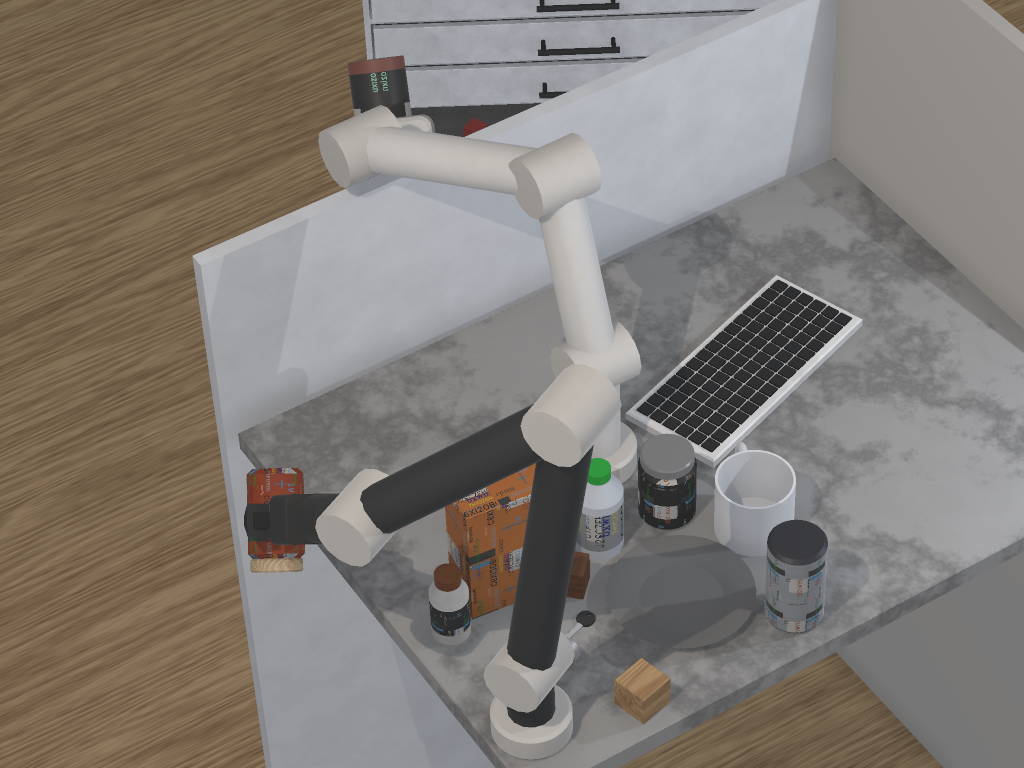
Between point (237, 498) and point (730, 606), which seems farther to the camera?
point (237, 498)

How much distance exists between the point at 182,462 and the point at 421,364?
4.114 ft

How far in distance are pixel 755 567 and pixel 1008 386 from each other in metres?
0.42

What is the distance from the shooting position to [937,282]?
12.507 ft

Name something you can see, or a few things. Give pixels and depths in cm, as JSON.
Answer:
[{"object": "key", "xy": [582, 622], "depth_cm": 344.1}, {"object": "keyboard", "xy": [745, 369], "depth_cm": 369.5}]

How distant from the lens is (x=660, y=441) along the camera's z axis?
3.50 metres

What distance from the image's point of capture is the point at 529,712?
10.765 feet

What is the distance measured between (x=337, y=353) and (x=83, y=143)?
1.88m

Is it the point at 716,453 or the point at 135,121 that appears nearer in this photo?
the point at 716,453

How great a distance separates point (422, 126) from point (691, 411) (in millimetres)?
464

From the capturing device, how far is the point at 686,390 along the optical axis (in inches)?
144.52

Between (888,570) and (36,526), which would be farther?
(36,526)

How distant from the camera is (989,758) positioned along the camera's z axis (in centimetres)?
430.3

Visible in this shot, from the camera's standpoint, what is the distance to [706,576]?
348.2cm

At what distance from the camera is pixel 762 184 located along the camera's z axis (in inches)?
156.06

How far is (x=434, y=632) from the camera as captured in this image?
3.43 m

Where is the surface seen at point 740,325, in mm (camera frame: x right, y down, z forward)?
(277, -71, 3748)

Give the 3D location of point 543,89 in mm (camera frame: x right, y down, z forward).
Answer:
(54, -505, 5301)
